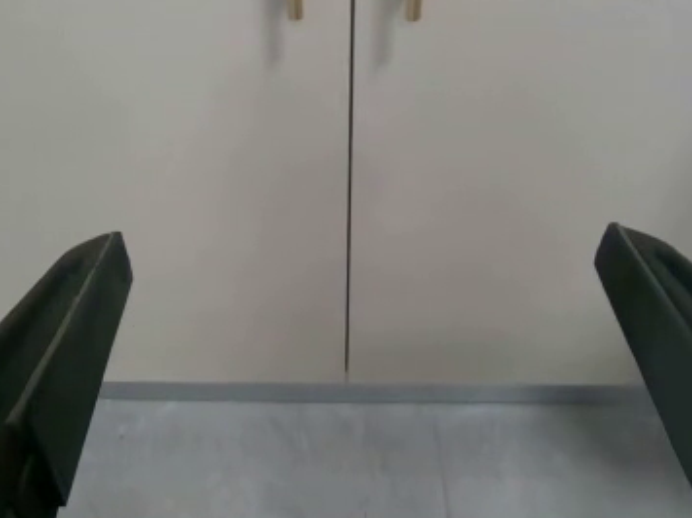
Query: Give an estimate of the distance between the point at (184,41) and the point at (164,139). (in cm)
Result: ~8.7 centimetres
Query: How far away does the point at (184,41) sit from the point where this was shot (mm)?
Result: ~461 millimetres
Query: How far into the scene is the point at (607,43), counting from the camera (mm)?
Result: ~465 millimetres
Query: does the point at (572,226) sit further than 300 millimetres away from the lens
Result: Yes
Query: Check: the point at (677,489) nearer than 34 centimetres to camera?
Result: No
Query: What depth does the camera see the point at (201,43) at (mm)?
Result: ~462 millimetres
